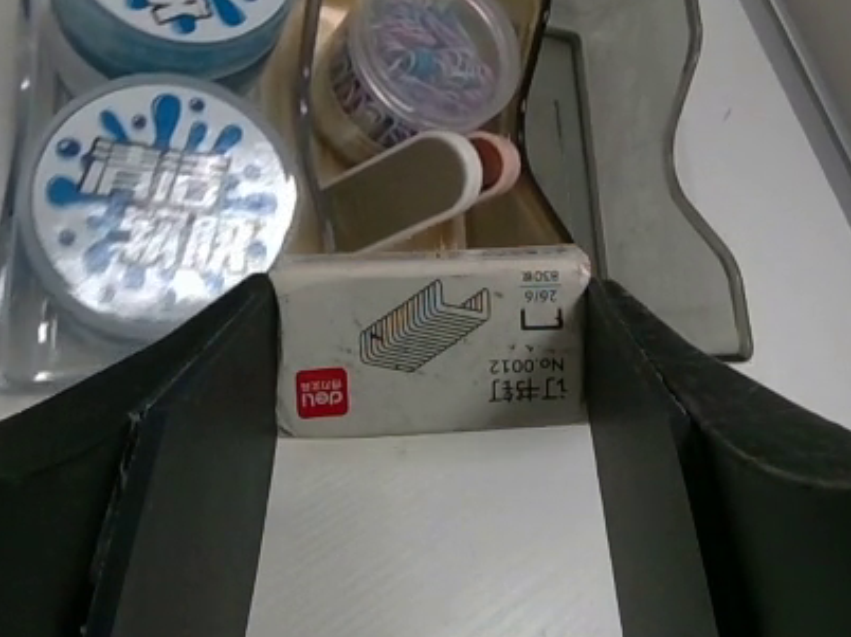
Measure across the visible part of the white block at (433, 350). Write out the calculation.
Real size ~ 3.2 cm
Opposite edges: (429, 256), (437, 433)
Apparent size = sqrt((437 - 429)**2 + (433 - 256)**2) = 177 px
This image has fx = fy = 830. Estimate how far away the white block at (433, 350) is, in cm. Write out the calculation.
Depth = focal length * real size / apparent size = 830 * 3.2 / 177 = 15.0 cm
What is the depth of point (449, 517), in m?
0.290
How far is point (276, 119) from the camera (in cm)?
24.7
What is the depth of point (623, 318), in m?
0.118
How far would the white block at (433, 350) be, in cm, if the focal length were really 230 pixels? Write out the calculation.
Depth = focal length * real size / apparent size = 230 * 3.2 / 177 = 4.2 cm
